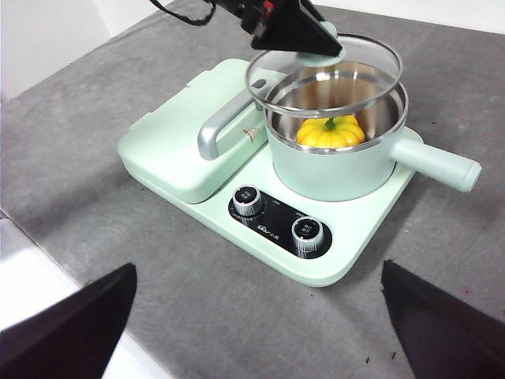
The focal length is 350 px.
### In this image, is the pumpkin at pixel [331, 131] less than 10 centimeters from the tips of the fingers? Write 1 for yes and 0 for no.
0

